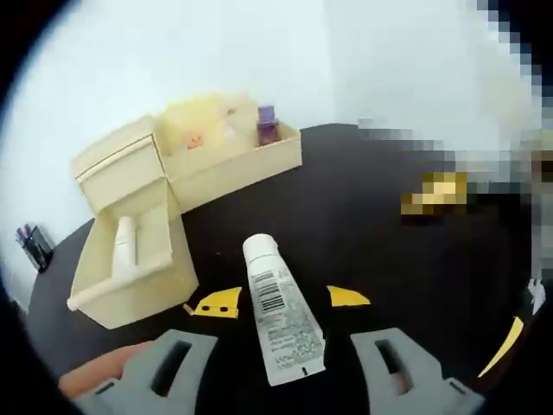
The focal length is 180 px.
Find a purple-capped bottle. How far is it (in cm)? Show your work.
Position in the image: (267, 126)
Edges: (256, 126), (278, 124)
Size in the image = sqrt((278 - 256)^2 + (126 - 124)^2) = 22 px
Actual size: about 3.5 cm
Depth = focal length * actual size / size in the image = 180 * 3.5 / 22 = 28.6 cm
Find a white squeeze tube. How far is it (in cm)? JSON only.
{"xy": [276, 316], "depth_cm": 9.6}
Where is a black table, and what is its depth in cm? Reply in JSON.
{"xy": [390, 277], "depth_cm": 12.6}
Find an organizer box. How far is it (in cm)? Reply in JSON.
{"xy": [233, 160], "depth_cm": 24.6}
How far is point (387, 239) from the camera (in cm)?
15.9
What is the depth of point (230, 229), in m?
0.200
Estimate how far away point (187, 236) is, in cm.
19.7
